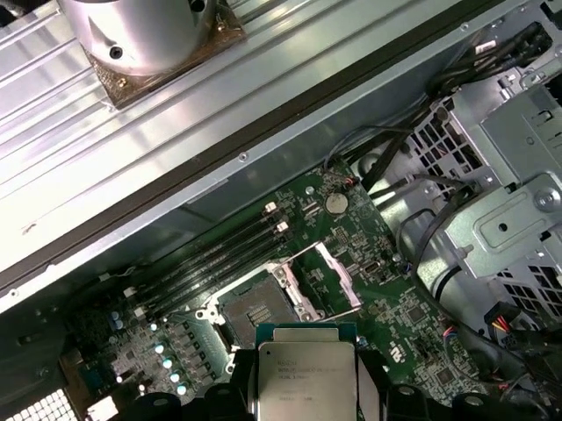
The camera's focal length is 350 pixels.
What's the depth of the cpu cover near (335, 276) in this frame, in mm?
The cpu cover near (335, 276) appears at a camera distance of 319 mm.
How far back from the lens is the spot at pixel (57, 253), in mm?
The estimated depth of the spot at pixel (57, 253) from the camera is 177 mm.
Of the spot at pixel (330, 104) and the spot at pixel (163, 252), which one is farther from the camera?
Seen from the camera, of the spot at pixel (163, 252) and the spot at pixel (330, 104) the further one is the spot at pixel (163, 252).
What's the depth of the spot at pixel (89, 332) in this frame, in mm?
Measured from the camera, the spot at pixel (89, 332) is 321 mm away.
camera to the spot at pixel (368, 31) distance pls
[mm]
The estimated depth of the spot at pixel (368, 31) from the camera is 366 mm.
